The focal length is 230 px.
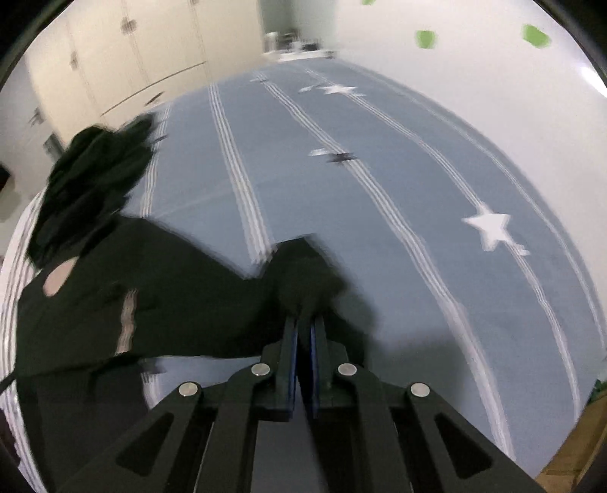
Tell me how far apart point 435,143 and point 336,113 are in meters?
0.23

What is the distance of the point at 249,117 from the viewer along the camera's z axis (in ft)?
1.57

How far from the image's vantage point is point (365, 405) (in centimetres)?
6.1

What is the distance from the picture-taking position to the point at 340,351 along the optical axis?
0.303 ft

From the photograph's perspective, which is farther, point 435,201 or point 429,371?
point 435,201

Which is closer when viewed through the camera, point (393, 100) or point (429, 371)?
point (429, 371)

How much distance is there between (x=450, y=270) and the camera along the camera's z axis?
251mm

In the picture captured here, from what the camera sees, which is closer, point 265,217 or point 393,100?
point 265,217

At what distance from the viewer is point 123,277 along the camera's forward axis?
0.844 feet

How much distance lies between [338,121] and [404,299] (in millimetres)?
390

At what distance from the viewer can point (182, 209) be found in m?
0.34

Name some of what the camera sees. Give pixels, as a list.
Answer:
- white wall [474, 57]

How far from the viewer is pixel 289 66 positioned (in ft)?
2.49

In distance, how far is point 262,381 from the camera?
0.07 metres

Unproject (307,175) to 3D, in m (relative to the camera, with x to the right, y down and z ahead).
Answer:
(0.006, -0.137, 0.341)

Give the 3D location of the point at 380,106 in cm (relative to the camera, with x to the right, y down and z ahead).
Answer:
(19.4, -40.0, 47.1)

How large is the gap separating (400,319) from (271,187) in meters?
0.26

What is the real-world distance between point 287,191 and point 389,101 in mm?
460
